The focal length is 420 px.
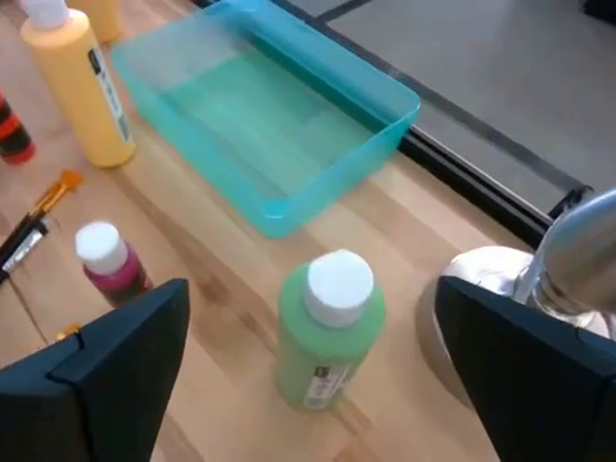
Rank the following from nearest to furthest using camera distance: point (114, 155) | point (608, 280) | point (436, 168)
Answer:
1. point (608, 280)
2. point (114, 155)
3. point (436, 168)

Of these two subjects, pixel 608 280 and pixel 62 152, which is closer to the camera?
pixel 608 280

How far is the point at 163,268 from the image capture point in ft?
1.119

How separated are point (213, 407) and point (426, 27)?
2213mm

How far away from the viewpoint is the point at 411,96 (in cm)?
38.7

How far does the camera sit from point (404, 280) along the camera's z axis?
353 millimetres

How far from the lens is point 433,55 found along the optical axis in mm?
1952

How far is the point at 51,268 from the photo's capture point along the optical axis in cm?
33.2

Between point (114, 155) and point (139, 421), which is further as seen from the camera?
point (114, 155)

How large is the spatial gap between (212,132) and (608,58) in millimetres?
2347

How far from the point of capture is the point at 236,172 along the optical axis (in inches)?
12.45

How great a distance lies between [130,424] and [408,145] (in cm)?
39.5

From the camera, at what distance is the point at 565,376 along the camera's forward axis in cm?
6.9

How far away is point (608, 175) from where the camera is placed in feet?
5.361

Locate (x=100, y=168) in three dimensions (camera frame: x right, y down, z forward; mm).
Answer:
(-204, -61, 393)

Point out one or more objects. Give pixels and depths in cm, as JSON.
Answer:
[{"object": "green bottle", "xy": [322, 336], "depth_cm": 18.4}]

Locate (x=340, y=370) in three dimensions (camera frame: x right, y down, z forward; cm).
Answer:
(1.5, 6.7, 20.3)

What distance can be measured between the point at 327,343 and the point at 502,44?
228.7 cm
